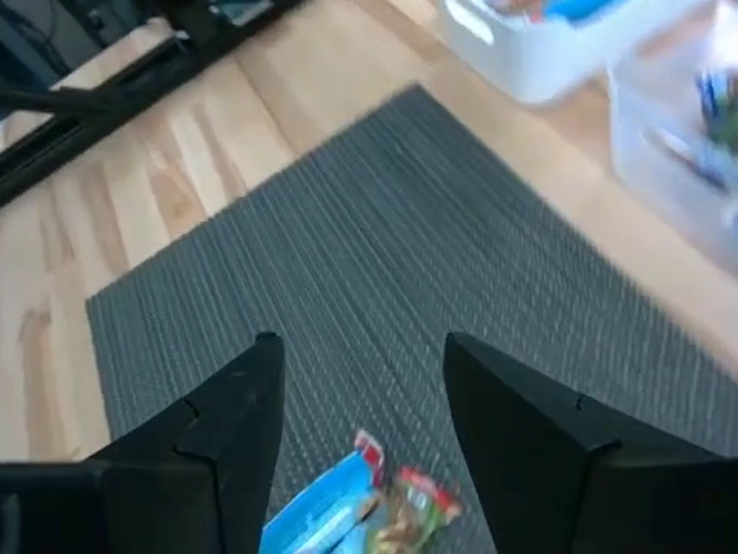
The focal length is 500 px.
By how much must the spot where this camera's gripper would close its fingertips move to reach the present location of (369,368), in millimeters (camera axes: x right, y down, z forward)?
(-2, 42, 219)

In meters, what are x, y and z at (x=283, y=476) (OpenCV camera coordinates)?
(-0.054, 0.124, 0.309)

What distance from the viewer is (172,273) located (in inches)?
16.52

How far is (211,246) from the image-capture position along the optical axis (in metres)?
0.42

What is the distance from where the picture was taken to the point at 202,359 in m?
0.37

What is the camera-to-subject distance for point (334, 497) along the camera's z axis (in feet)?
0.91

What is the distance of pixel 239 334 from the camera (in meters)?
0.37

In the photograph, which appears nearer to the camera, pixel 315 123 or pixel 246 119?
pixel 315 123

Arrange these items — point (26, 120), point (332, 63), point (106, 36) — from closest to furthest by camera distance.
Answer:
1. point (332, 63)
2. point (26, 120)
3. point (106, 36)

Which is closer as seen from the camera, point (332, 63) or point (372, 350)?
point (372, 350)

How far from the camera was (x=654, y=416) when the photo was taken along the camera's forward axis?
0.893 ft

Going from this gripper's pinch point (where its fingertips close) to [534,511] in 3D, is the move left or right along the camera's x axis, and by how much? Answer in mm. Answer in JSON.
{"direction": "right", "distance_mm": 22}

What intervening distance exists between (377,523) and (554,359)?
136 mm

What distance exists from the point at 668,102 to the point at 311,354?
30.0 cm

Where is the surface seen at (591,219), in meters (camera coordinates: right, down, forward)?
(0.143, -0.037, 0.335)

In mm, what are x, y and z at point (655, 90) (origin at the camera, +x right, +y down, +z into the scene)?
(200, -131, 365)

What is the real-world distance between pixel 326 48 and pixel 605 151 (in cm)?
29.4

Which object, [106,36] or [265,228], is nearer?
[265,228]

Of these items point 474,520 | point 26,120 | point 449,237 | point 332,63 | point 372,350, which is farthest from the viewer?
point 26,120

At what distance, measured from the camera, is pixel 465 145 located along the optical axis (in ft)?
1.29

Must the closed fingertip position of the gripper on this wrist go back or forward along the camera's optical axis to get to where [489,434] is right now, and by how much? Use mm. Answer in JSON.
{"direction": "back", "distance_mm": 23}

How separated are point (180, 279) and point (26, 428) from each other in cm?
17.4

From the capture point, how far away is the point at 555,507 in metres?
0.07

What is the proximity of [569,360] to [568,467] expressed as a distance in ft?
0.82

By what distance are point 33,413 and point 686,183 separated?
0.49 metres

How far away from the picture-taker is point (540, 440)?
0.236ft

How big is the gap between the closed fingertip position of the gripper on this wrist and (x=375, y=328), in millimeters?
231
